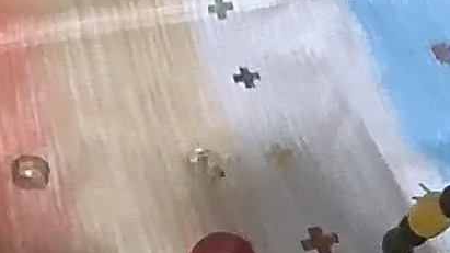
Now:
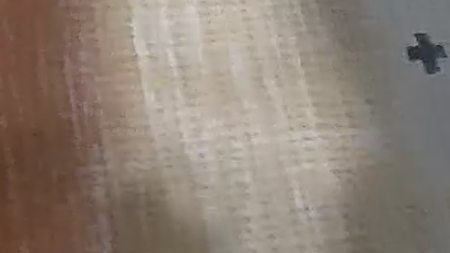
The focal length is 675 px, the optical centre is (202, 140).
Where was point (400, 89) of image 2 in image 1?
[230, 99]
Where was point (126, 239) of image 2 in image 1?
[66, 176]
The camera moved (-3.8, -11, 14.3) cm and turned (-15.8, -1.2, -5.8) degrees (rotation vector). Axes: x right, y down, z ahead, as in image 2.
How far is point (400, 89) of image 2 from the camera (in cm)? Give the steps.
Match in image 1: (230, 99)
Lens distortion: too large to triangulate
Estimated depth ~ 22.5 cm
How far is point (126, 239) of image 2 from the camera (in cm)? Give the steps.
Match in image 1: (66, 176)
Lens distortion: small
Corrected for the turn = (66, 176) rotated by (15.8, 1.2, 5.8) degrees = (84, -26)
Parallax in y = -26 - 239 = -265 px
Pixels from centre = -26 - 140 = -166 px
Depth = (focal length * move down - pixels from centre * move ahead) / parallax = (675 * (-11) - (-166) * 14.3) / (-265) = (-7425 - (-2373.8)) / (-265) = -5051.2 / (-265) = 19.1 cm
